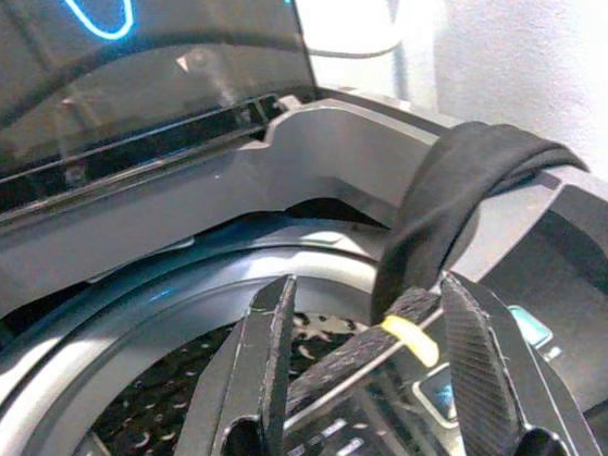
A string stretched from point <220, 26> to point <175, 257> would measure 22.6 centimetres.
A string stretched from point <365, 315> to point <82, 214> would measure 27.7 centimetres.
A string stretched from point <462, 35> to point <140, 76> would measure 51.3 centimetres.
